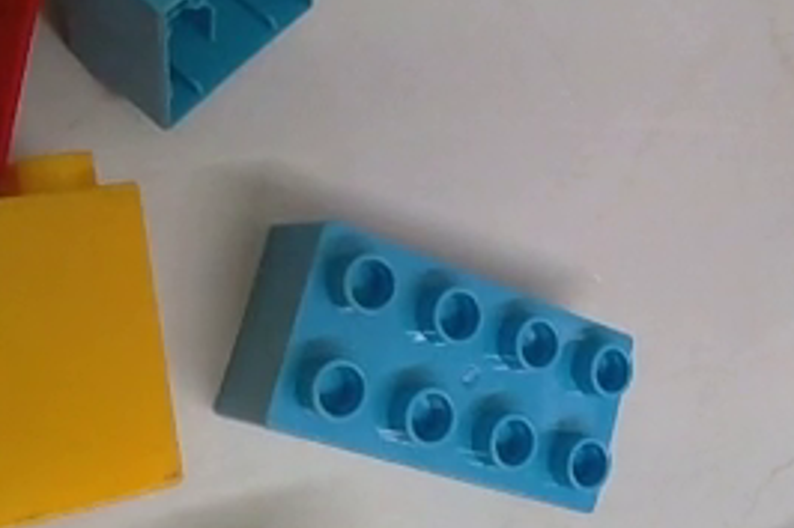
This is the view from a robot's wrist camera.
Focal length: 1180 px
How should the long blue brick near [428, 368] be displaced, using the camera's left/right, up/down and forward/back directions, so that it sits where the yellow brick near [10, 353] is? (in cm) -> 4.4 left, 0.8 up and 4.8 back
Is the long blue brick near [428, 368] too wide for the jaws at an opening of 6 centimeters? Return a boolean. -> false
